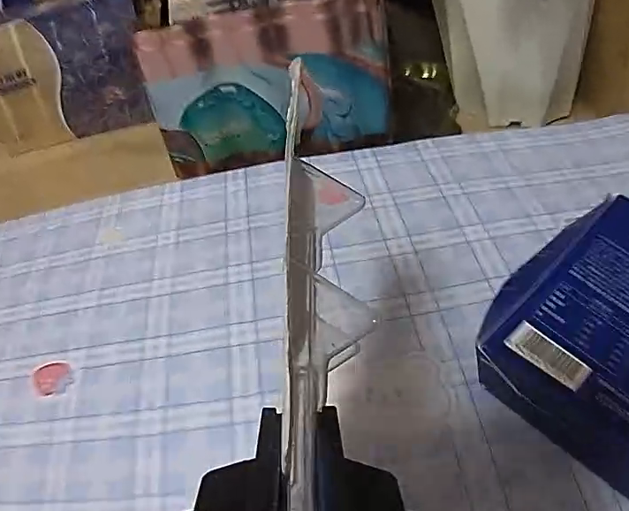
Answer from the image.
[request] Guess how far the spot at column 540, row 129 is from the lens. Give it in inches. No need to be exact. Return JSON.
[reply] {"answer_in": 17}
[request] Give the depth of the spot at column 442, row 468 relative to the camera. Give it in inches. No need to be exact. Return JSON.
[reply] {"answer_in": 9}
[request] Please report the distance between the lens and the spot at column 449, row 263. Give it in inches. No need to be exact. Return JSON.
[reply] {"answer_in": 13}
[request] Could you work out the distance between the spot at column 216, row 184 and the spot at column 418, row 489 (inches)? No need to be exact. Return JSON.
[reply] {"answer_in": 11}
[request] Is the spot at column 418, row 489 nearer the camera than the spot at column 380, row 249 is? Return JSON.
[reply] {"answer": true}
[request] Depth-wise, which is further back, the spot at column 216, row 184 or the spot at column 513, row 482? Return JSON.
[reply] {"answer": "spot at column 216, row 184"}
